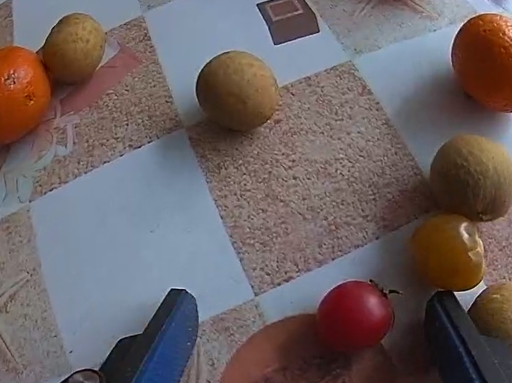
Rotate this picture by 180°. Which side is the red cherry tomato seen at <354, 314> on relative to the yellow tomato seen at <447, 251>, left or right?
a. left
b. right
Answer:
b
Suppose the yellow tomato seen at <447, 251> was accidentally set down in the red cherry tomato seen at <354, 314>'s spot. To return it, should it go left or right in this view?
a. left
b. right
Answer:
b
